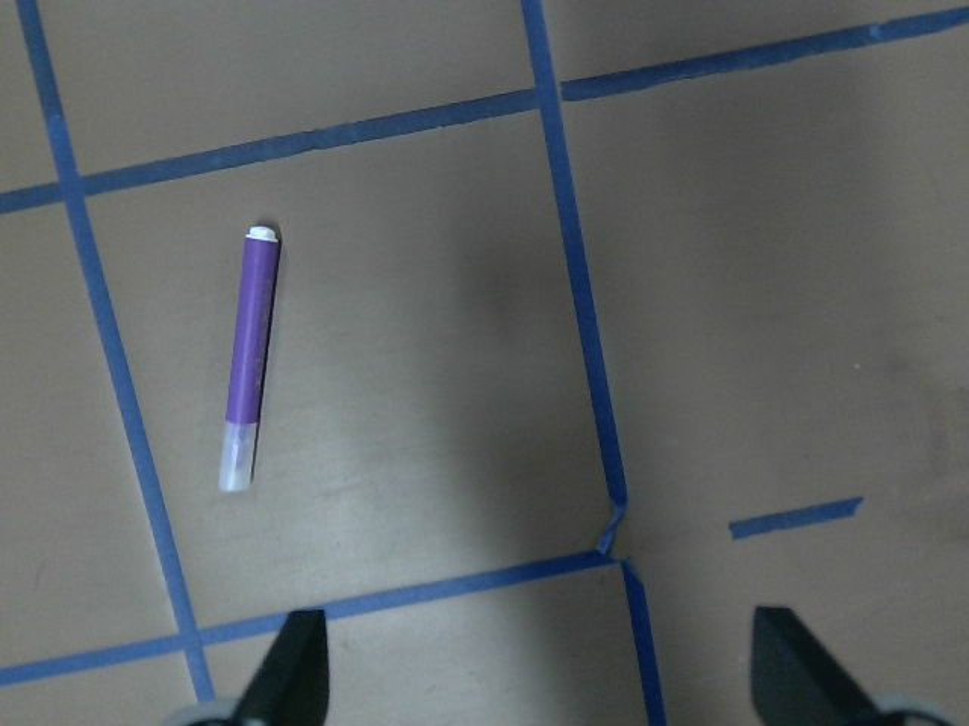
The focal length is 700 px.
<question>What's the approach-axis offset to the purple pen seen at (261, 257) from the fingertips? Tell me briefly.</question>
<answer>19.4 cm along the approach axis.</answer>
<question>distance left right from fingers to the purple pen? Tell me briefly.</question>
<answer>Roughly 12.4 cm to the left for the purple pen.</answer>
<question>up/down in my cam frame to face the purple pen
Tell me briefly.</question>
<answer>Nudge it up.</answer>
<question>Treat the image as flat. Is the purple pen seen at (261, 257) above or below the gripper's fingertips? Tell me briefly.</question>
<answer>The purple pen seen at (261, 257) appears above the gripper's fingertips in the image.</answer>
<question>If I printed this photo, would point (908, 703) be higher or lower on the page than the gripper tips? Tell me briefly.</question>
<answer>In the photo, point (908, 703) appears lower than the gripper tips.</answer>
